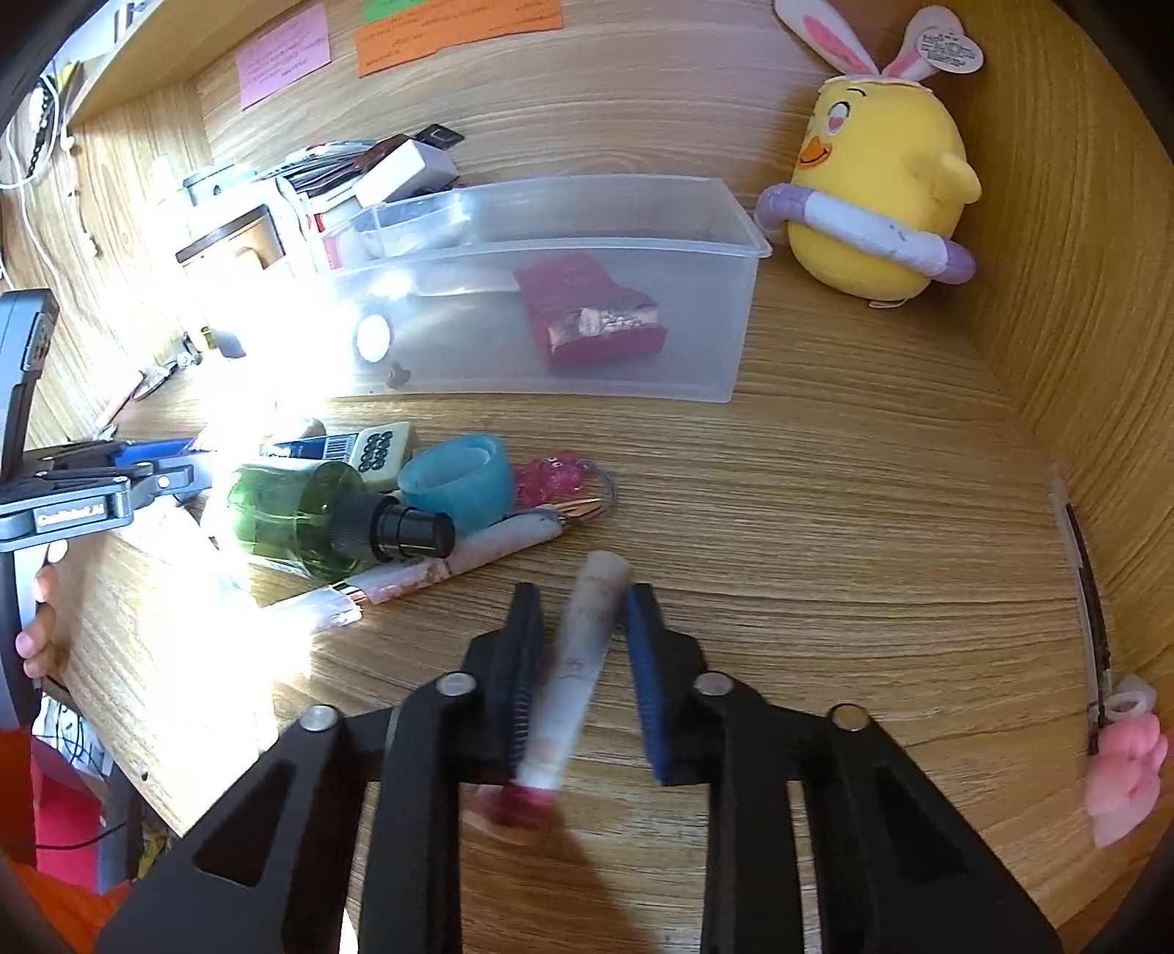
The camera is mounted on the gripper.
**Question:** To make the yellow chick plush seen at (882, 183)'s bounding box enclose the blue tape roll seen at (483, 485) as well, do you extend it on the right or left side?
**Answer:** left

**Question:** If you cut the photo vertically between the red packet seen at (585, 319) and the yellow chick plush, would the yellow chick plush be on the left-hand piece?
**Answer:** no

